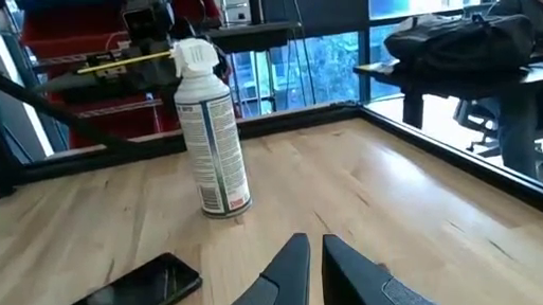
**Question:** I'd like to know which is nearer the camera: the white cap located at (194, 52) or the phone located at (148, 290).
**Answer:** the phone

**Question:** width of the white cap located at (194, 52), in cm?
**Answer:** about 4.9cm

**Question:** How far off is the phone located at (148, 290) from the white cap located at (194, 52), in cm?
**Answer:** about 25.9cm

